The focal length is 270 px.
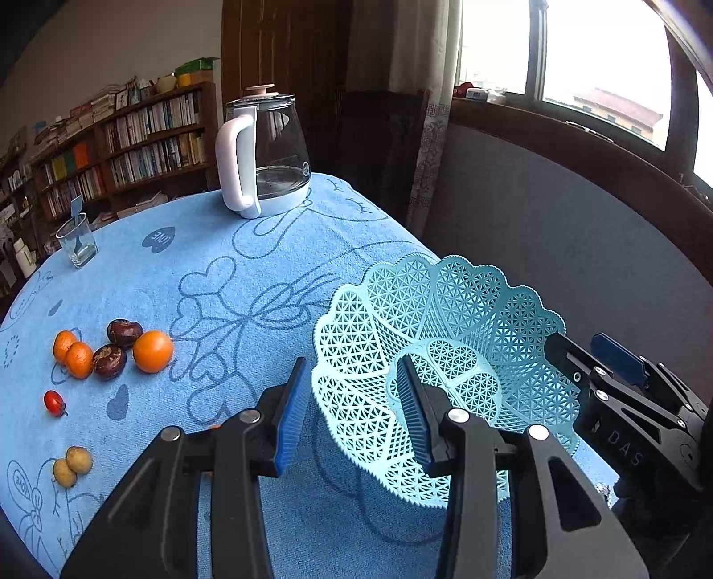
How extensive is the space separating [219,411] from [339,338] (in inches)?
4.47

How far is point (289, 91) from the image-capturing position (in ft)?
4.48

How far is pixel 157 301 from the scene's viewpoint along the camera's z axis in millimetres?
257

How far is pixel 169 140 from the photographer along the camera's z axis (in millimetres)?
1199

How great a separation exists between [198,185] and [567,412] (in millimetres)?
1942

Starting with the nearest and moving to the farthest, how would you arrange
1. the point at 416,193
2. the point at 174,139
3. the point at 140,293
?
the point at 140,293
the point at 416,193
the point at 174,139

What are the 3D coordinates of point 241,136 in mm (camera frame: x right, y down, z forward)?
(-149, -209, 298)

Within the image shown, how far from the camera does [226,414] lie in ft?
0.59

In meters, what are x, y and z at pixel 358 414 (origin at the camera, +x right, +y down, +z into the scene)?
(0.003, 0.079, 0.168)

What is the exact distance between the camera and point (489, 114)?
0.67 metres

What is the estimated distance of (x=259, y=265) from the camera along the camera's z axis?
30.7 cm

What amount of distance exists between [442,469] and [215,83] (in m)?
1.92

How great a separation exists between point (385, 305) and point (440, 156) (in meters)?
0.97

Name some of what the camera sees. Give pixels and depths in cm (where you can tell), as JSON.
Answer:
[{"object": "blue cloth", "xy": [178, 250], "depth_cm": 32.6}, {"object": "cherry tomato", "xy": [55, 402]}, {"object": "tumbler", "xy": [78, 241]}, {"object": "light-blue lattice basket", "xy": [499, 312], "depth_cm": 23.8}, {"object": "glass kettle", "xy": [263, 156]}]

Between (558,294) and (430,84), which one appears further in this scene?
(430,84)

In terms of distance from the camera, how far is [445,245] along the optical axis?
108.5 cm

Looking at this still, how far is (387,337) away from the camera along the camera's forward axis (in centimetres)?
23.6

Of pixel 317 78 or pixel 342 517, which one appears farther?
pixel 317 78
